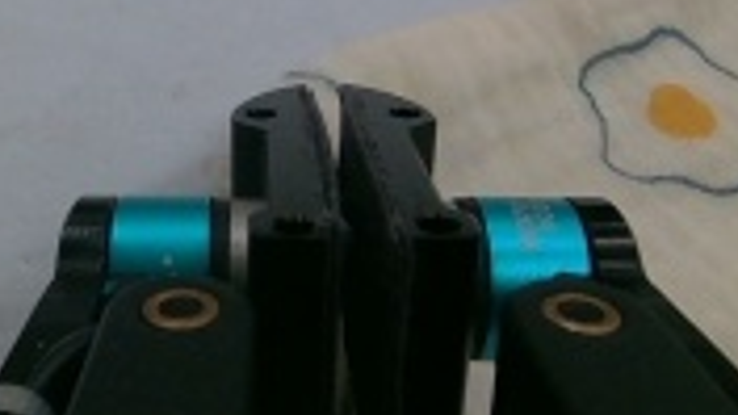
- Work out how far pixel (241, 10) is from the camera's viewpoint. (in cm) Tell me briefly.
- Along the camera's viewing axis, pixel (241, 10) is 13.8 centimetres out.
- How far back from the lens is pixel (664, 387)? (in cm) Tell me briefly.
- The depth of pixel (664, 387) is 6.8 centimetres.
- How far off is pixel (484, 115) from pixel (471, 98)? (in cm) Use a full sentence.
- The actual distance between pixel (471, 98) and pixel (484, 115) is close to 0.3 centimetres.
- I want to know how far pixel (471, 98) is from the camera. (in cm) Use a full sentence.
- The estimated depth of pixel (471, 98) from the camera is 13.8 centimetres.
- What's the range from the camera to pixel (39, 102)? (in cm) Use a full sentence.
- The distance between the camera and pixel (39, 102) comes out to 12.3 centimetres.
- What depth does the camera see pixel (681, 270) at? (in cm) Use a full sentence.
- From the viewpoint of this photo, pixel (681, 270) is 13.0 centimetres away.
